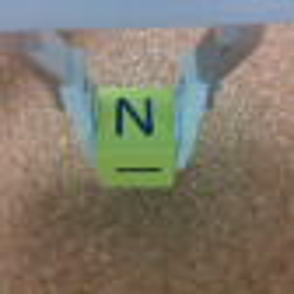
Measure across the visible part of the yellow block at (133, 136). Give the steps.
Real size ≈ 3.5 cm
Opposite edges: (96, 136), (173, 136)
Apparent size = 173 - 96 = 77 px
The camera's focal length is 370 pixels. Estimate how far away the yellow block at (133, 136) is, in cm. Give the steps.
Depth = focal length * real size / apparent size = 370 * 3.5 / 77 = 16.8 cm
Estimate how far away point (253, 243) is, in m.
0.190
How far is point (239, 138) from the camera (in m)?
0.223
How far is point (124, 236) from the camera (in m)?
0.196
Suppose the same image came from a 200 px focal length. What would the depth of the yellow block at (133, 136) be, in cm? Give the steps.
Depth = focal length * real size / apparent size = 200 * 3.5 / 77 = 9.1 cm
